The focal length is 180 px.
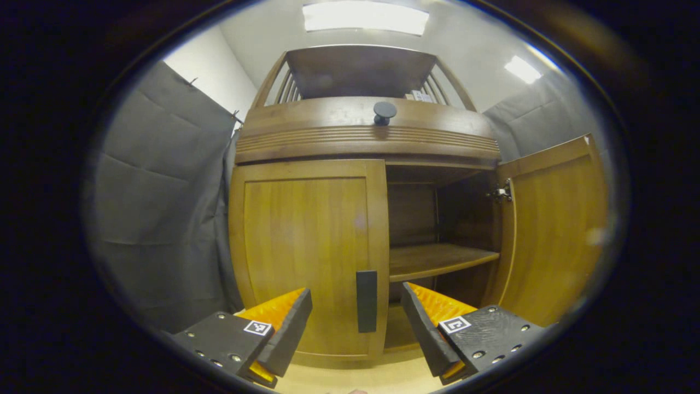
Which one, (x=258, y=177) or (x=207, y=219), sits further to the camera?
(x=207, y=219)

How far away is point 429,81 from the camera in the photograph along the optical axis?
529 mm

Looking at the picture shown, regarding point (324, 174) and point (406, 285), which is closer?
point (406, 285)

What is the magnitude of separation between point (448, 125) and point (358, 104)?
209 mm

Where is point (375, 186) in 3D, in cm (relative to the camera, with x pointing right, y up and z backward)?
(4.4, 2.5, -29.1)

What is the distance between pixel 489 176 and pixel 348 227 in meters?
0.361

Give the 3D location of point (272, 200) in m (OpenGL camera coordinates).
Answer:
(-0.134, -0.001, -0.283)

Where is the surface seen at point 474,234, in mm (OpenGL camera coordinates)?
(342, -107, -383)

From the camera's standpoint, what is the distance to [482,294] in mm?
293

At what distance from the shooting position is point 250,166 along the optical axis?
0.955 feet

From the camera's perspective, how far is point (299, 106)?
326 mm

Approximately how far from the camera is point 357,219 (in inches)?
11.18

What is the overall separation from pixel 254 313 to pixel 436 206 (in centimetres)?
68.2

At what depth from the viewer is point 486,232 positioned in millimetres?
325

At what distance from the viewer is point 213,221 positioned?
0.887 meters

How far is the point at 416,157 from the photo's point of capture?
31.5 cm

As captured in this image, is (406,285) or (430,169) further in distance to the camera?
(430,169)

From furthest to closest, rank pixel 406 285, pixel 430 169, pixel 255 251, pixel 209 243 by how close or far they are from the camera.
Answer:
pixel 209 243, pixel 430 169, pixel 255 251, pixel 406 285

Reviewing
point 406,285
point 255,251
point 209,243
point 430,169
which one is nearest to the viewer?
point 406,285

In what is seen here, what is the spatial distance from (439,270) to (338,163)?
0.279m

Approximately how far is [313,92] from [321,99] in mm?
547

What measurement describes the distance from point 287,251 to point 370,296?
16.3 cm

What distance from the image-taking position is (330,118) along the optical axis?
317mm
